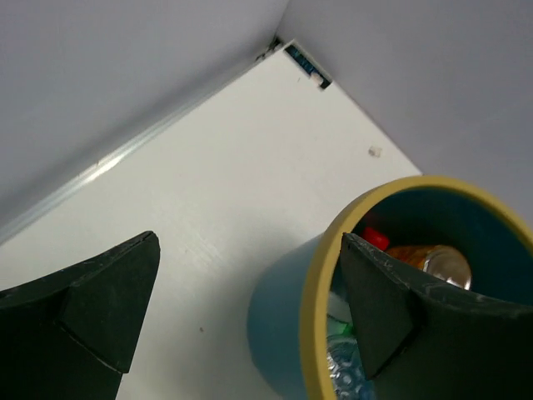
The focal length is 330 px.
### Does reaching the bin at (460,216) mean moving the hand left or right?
right

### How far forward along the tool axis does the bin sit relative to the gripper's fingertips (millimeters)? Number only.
103

